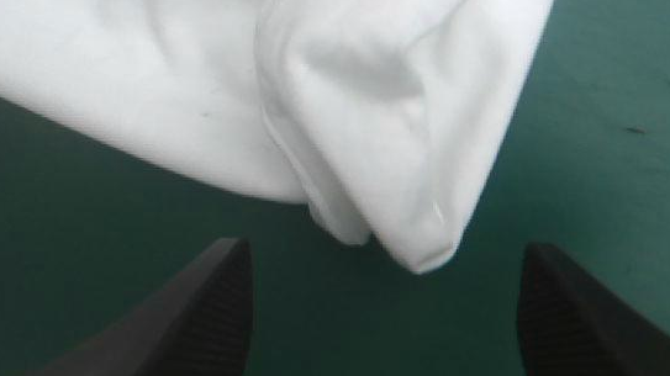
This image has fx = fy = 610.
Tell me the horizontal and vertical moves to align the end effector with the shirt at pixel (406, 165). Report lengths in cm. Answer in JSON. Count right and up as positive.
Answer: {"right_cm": 0.5, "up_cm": 1.1}
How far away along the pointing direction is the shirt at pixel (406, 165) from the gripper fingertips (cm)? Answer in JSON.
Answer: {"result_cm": 3.2}
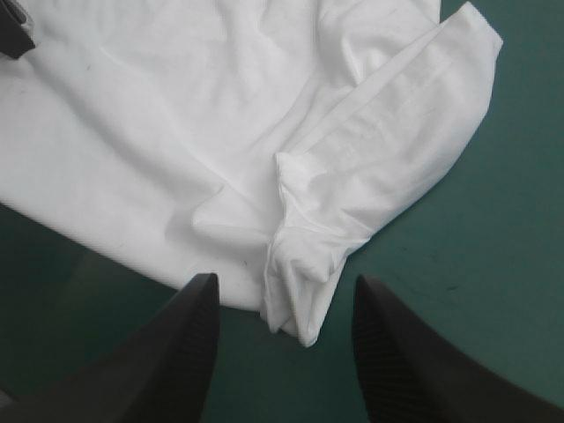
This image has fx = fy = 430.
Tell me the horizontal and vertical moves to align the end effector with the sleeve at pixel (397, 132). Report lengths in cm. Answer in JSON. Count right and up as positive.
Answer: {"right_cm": 8.2, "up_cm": 0.1}
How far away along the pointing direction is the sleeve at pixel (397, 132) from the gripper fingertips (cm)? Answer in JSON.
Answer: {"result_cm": 21.0}
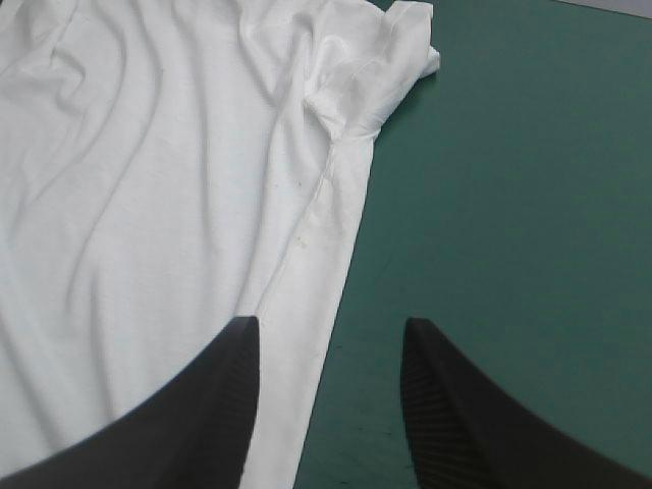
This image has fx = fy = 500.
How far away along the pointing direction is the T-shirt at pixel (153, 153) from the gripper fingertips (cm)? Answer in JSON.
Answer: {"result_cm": 37.4}
